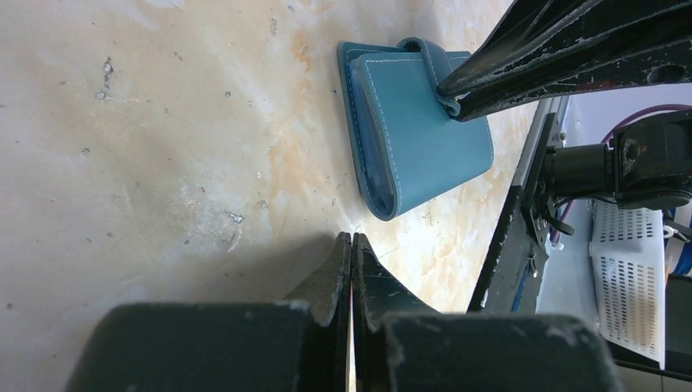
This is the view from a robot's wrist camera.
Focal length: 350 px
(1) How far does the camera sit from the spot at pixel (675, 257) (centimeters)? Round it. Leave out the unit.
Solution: 128
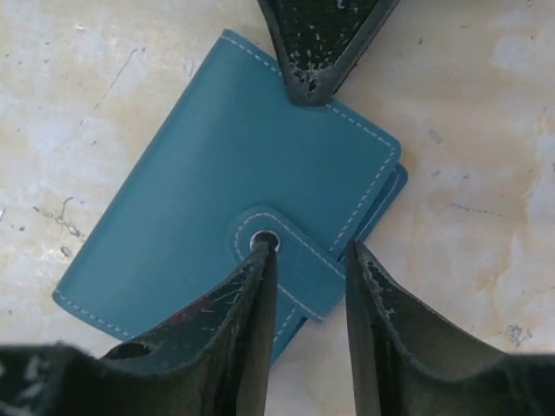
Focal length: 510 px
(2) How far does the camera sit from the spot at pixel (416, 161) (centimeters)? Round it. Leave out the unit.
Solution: 18
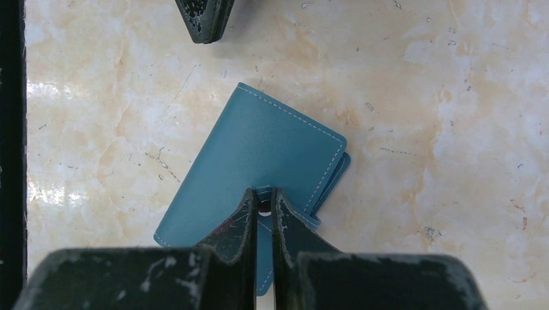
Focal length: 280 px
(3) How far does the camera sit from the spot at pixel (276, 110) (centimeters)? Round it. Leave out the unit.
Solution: 15
